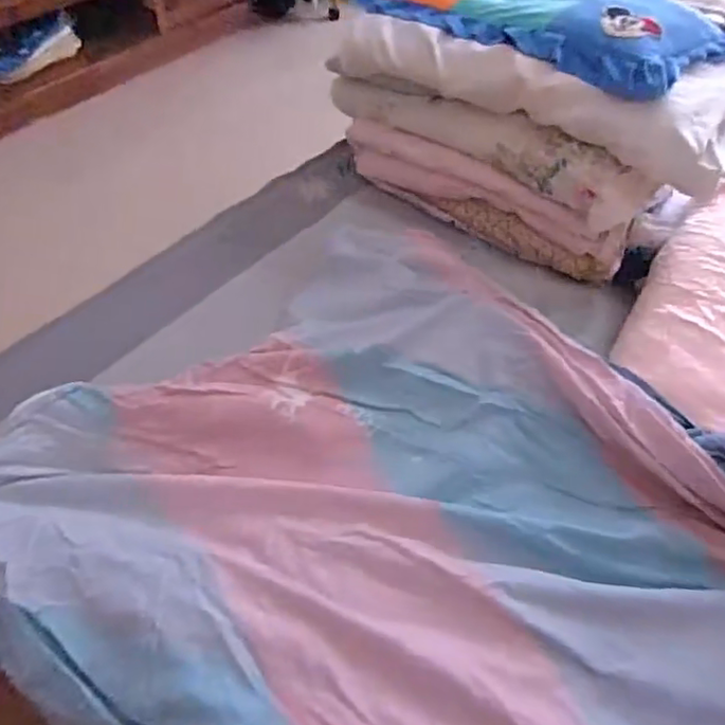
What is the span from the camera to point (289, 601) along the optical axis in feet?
2.056

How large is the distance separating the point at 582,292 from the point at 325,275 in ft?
1.249

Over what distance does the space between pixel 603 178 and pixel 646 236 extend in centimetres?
16.6

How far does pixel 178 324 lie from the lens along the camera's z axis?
835 mm

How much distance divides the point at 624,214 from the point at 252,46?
1592mm

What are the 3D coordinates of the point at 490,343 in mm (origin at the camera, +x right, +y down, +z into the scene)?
(158, -25, 777)

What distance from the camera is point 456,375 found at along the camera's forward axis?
764mm

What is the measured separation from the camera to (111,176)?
2.073 meters

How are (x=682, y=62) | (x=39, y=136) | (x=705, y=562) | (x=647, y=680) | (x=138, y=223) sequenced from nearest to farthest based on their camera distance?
1. (x=647, y=680)
2. (x=705, y=562)
3. (x=682, y=62)
4. (x=39, y=136)
5. (x=138, y=223)

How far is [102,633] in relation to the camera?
0.603 metres

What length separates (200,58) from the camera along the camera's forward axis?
2.026 metres

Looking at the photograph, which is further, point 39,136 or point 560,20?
point 39,136

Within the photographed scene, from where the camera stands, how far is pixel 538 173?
2.823 ft

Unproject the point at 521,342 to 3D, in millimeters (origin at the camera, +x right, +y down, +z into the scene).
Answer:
(195, -26, 775)

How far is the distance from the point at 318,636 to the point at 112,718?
7.09 inches

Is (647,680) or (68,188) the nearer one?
(647,680)

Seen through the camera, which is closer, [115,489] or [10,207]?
[115,489]

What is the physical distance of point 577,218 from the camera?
862 millimetres

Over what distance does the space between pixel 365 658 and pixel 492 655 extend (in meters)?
0.120

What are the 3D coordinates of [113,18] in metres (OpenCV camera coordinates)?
(-0.713, -0.995, 1.845)

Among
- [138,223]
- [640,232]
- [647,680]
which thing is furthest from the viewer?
[138,223]

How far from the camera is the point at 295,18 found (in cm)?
207.7

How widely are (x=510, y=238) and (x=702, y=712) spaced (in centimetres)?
62.7
